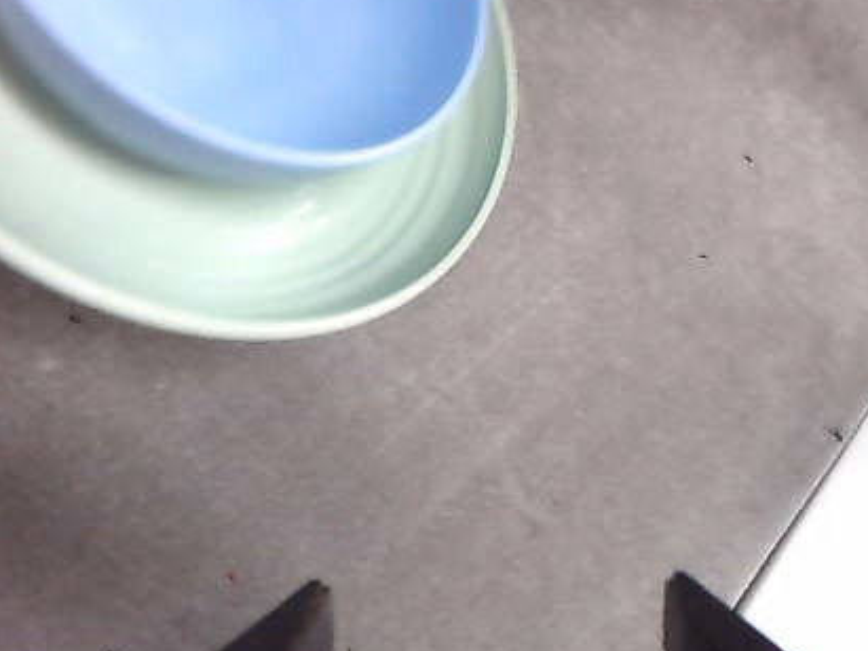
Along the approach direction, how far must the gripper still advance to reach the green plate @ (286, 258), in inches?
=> Counting only the direction the gripper points, the green plate @ (286, 258) is ahead of the jaw tips by 9.0 in.
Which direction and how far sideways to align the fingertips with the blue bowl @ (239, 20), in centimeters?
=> The TCP must translate sideways to align with the blue bowl @ (239, 20), by 9.1 cm left.
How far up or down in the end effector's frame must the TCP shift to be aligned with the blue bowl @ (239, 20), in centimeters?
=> The up/down move of the end effector in its own frame that lines it up with the blue bowl @ (239, 20) is 6.9 cm up.
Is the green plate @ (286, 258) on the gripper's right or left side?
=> In this image, the green plate @ (286, 258) sits on the gripper's left.
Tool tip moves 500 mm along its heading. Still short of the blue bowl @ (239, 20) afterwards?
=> No.
